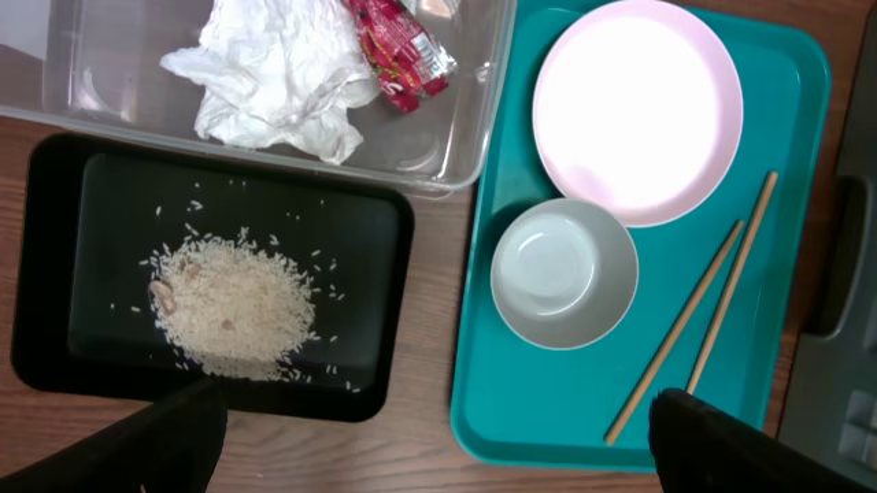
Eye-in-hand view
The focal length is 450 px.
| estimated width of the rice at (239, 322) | 11.3 centimetres |
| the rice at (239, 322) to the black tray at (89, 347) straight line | 12.1 centimetres |
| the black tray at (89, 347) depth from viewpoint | 35.9 centimetres |
